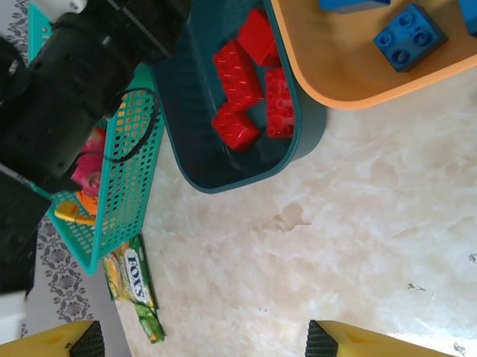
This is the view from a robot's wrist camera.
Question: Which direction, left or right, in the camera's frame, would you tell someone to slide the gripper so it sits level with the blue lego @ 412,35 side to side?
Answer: right

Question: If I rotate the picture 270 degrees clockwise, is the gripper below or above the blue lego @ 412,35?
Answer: below

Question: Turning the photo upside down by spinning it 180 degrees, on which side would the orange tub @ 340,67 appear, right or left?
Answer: left

